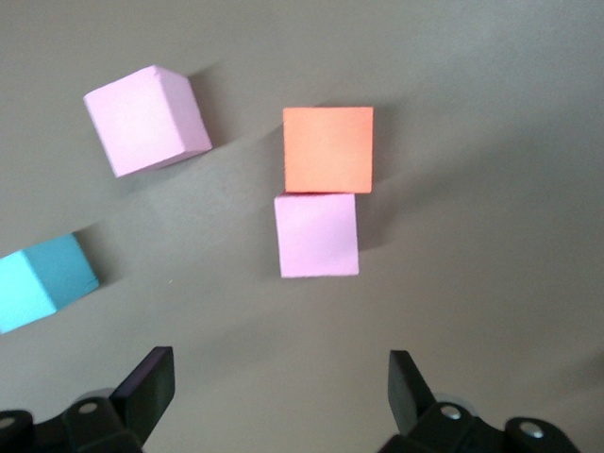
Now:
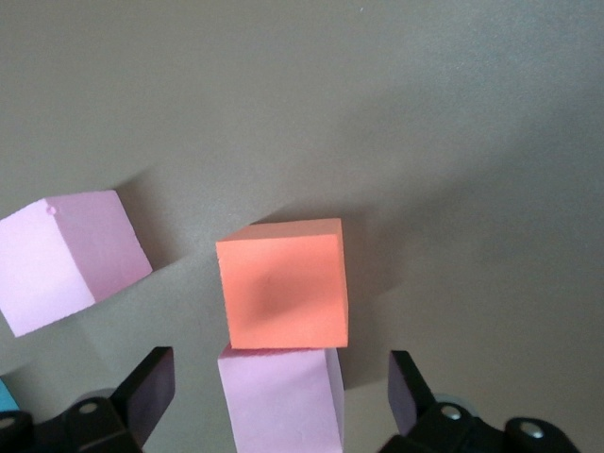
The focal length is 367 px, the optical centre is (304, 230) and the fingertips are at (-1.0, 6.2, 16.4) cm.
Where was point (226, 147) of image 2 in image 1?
[281, 51]
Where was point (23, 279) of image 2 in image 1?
[128, 129]
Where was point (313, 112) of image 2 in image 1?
[354, 28]
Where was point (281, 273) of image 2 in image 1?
[329, 135]
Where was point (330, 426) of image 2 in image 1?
[352, 252]
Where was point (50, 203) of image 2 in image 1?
[157, 70]
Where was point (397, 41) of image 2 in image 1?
out of view
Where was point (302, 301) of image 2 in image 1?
[342, 157]
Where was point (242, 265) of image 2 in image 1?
[300, 127]
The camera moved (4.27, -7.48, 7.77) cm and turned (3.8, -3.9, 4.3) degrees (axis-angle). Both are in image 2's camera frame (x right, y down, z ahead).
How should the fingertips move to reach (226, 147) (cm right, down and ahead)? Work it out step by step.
In image 1: (281, 51)
Lens distortion: small
Without the rotation = (281, 51) rotated by (-3.8, 3.9, -4.3) degrees = (294, 82)
Disparity in x = 294 - 226 = 68 px
Pixels from centre = 294 - 304 = -10 px
Depth = (focal length * move right - pixels from centre * move ahead) / disparity = (367 * 4.27 - (-10) * 7.77) / 68 = (1567.09 - (-77.7)) / 68 = 1644.79 / 68 = 24.2 cm
Right of the camera = (x - centre x) * depth / focal length = (226 - 304) * 24.2 / 367 = -5.1 cm
Down from the camera = (y - centre y) * depth / focal length = (147 - 230) * 24.2 / 367 = -5.5 cm
Offset = (right, down, depth) - fingertips = (-5.1, -5.5, 24.2) - (-1.0, 6.2, 16.4) = (-4.1, -11.7, 7.8) cm
Would the fingertips close on that exact spot? no
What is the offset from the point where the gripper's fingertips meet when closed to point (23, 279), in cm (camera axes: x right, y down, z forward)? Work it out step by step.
In image 1: (128, 129)
Lens distortion: small
Without the rotation = (128, 129) rotated by (-3.8, 3.9, -4.3) degrees = (154, 169)
Disparity in x = 154 - 23 = 131 px
Pixels from centre = 154 - 304 = -150 px
Depth = (focal length * move right - pixels from centre * move ahead) / disparity = (367 * 4.27 - (-150) * 7.77) / 131 = (1567.09 - (-1165.5)) / 131 = 2732.59 / 131 = 20.9 cm
Right of the camera: about -16.2 cm
Down from the camera: about 2.8 cm
Offset = (right, down, depth) - fingertips = (-16.2, 2.8, 20.9) - (-1.0, 6.2, 16.4) = (-15.2, -3.4, 4.5) cm
Would the fingertips close on that exact spot? no
